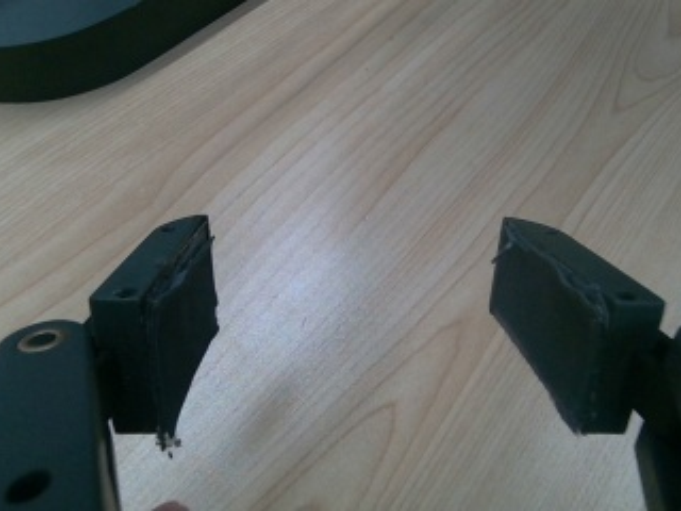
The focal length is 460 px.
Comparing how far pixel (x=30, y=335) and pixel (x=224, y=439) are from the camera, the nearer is pixel (x=30, y=335).
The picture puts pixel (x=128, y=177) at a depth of 0.189 m.
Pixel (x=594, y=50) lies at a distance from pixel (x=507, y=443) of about 0.208 m.
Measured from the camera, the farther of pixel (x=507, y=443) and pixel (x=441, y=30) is pixel (x=441, y=30).
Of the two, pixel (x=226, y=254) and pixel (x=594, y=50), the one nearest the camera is pixel (x=226, y=254).
